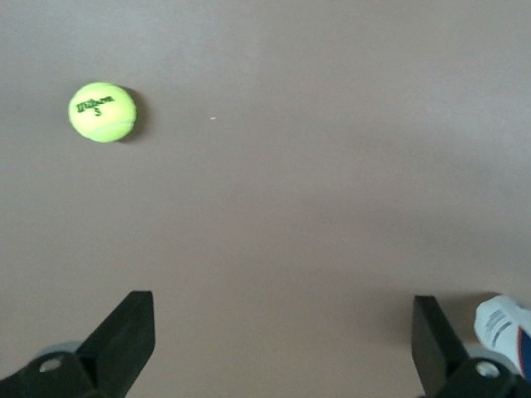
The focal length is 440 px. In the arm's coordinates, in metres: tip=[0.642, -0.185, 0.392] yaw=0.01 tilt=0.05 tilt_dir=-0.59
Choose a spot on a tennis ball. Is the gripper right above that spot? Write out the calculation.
Tennis ball: pixel (102, 110)
Going straight down, the gripper lands at: (289, 166)
Error right in the image ≈ -0.204 m
Error up in the image ≈ 0.076 m
Image right, in the arm's axes = (cos(yaw), sin(yaw)) = (cos(0.01), sin(0.01)) = (1.000, 0.010)
Image up, in the arm's axes = (-sin(yaw), cos(yaw)) = (-0.010, 1.000)
Move = error right * image right + error up * image up = -0.204 * (1.000, 0.010) + 0.076 * (-0.010, 1.000) = (-0.205, 0.074) m
New position = tip + move = (0.642, -0.185) + (-0.205, 0.074) = (0.437, -0.111) m
Length of the move = sqrt((-0.205)^2 + 0.074^2) = 0.218 m
Lined up (within 0.02 m)? 0.218 >= 0.02, so no
